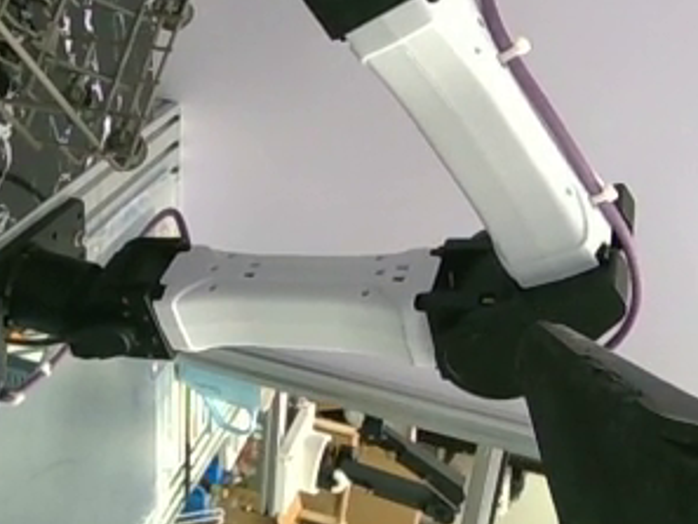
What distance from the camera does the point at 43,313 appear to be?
668 millimetres

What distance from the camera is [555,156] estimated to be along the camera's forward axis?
1.605 feet

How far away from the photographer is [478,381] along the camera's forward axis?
54.3cm

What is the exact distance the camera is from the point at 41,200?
2.375ft

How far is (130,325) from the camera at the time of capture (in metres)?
0.635

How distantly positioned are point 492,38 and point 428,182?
441mm

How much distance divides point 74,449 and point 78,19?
416mm

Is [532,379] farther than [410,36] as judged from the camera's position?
No

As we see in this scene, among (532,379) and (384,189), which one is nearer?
(532,379)

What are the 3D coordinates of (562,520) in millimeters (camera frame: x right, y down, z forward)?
(30, 36, 136)

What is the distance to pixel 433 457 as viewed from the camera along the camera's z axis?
1630mm

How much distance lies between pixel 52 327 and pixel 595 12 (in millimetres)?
524

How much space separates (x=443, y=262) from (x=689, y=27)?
38.3 centimetres

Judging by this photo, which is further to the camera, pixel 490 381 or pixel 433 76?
pixel 490 381

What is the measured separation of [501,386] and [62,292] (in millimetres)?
325

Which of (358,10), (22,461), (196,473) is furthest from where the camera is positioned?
(196,473)

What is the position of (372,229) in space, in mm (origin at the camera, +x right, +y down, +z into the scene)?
(23, -35, 961)

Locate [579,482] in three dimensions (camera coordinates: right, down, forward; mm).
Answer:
(31, 29, 129)

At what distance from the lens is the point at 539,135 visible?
1.577 feet

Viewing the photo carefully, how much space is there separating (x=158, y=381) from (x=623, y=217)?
2.217ft

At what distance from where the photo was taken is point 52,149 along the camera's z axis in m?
0.722

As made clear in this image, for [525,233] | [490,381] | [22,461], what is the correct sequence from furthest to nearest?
[22,461], [490,381], [525,233]

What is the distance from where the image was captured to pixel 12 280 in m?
0.675
